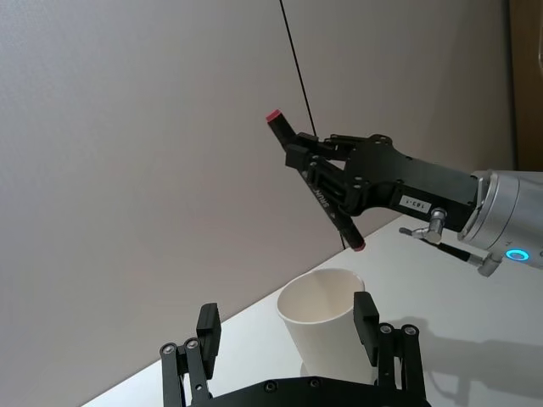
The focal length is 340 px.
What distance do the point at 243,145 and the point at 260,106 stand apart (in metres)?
0.066

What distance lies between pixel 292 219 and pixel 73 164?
1.058 feet

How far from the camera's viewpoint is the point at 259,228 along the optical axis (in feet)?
1.729

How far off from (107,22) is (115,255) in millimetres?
285

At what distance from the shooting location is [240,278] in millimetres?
519

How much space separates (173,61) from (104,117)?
11.5 cm

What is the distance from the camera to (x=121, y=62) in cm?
40.8

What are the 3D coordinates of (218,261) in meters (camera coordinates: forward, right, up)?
(0.498, -0.081, -0.094)

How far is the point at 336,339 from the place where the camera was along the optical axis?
285 millimetres

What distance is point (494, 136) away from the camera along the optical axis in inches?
30.71

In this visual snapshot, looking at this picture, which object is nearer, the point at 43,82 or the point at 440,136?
the point at 43,82

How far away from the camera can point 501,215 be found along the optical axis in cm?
21.9

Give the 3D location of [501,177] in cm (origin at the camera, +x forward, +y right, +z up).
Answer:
(22.8, 15.7, 1.4)

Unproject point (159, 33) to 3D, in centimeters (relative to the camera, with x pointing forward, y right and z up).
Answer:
(42.5, -14.6, 21.2)

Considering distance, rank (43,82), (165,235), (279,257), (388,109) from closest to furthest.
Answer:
(43,82), (165,235), (279,257), (388,109)

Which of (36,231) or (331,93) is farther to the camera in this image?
(331,93)

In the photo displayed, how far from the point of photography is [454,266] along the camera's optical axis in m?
0.481

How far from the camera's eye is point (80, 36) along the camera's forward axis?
0.383m

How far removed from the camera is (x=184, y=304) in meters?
0.478

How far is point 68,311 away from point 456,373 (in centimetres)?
43.7

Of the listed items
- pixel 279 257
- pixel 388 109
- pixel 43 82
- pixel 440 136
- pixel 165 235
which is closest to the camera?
pixel 43 82

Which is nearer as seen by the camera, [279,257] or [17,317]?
[17,317]

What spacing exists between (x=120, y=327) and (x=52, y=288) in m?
0.099
